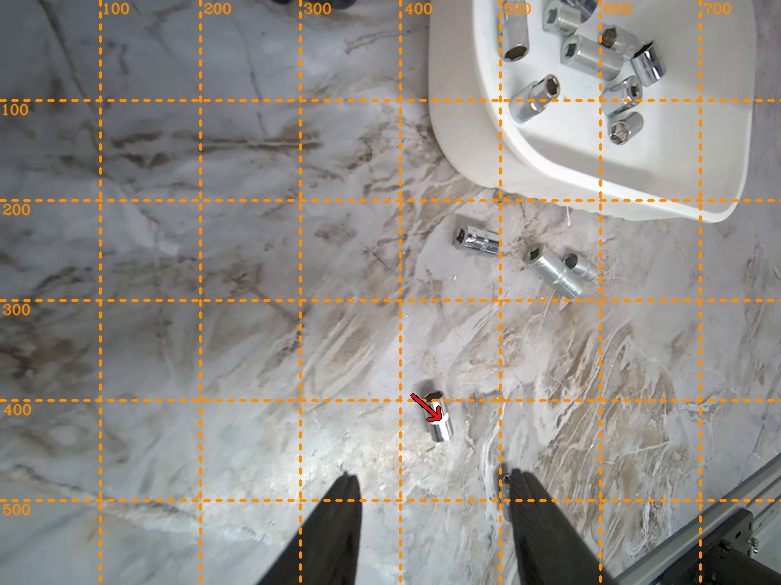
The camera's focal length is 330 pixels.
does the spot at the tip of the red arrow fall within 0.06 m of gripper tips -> no
